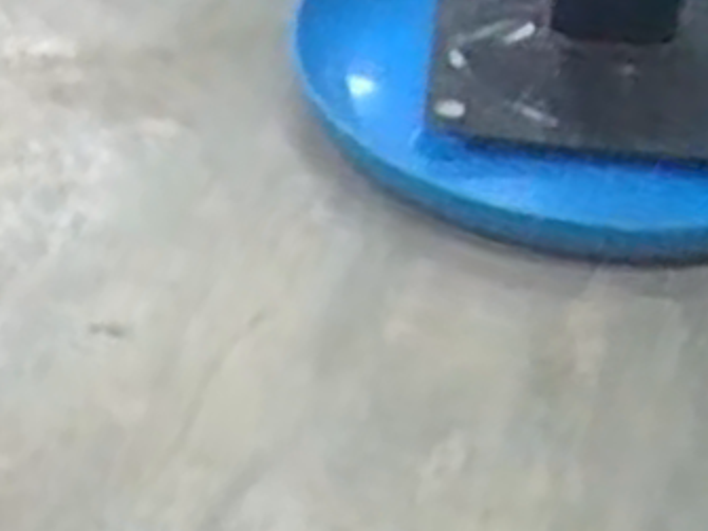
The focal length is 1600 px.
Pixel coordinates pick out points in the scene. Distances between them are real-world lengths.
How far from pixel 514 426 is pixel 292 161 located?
0.182m

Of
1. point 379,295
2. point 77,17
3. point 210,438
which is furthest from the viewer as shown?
point 77,17

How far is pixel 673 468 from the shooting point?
0.577 meters

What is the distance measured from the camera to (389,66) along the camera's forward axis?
2.526 feet

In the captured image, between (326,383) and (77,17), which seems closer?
(326,383)

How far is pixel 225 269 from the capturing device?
655 millimetres

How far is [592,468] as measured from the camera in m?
0.580

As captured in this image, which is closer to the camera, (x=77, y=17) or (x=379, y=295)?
(x=379, y=295)

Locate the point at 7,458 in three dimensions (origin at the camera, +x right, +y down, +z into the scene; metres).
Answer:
(-0.121, 0.067, 0.567)

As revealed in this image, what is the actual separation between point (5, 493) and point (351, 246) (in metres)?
0.188

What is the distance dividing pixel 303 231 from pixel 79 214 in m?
0.095

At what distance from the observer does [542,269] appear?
2.205ft

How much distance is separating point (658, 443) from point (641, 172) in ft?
0.531

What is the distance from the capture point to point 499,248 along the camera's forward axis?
67.8 centimetres

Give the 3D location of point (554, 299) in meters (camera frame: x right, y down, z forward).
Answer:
(0.083, 0.014, 0.663)

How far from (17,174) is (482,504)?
27.1 cm

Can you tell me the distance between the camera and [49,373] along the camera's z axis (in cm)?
60.9

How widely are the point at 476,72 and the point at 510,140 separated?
0.056 metres

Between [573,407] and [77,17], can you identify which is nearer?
[573,407]

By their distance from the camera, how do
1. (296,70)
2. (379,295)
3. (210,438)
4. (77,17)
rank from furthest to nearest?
1. (77,17)
2. (296,70)
3. (379,295)
4. (210,438)

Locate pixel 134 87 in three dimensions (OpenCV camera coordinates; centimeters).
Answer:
(-10.5, -8.5, 77.4)

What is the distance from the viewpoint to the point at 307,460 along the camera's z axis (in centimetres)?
57.7

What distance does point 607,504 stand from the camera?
0.564 metres
